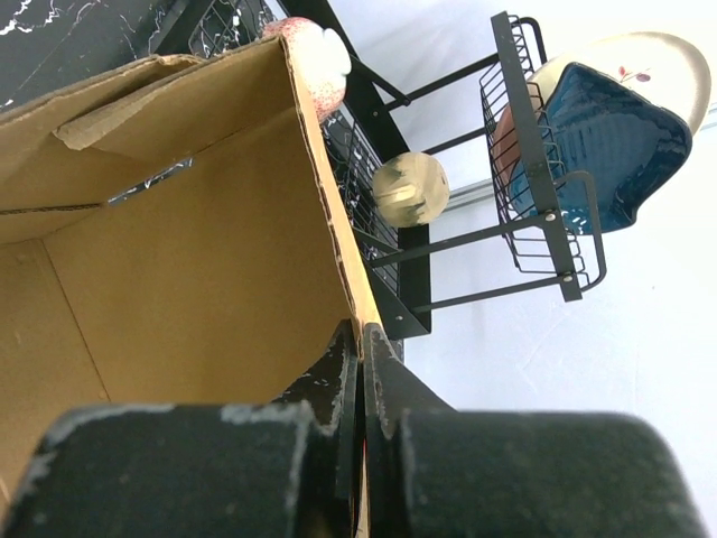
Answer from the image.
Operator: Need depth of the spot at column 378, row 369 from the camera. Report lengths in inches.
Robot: about 3.9 inches
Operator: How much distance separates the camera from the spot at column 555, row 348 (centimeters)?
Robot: about 59.7 centimeters
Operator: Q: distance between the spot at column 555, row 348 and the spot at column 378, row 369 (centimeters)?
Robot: about 56.7 centimeters
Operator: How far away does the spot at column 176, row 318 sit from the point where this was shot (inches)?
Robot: about 7.5 inches
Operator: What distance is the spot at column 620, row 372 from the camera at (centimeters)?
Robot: about 54.2 centimeters
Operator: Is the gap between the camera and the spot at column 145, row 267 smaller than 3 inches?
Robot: nope
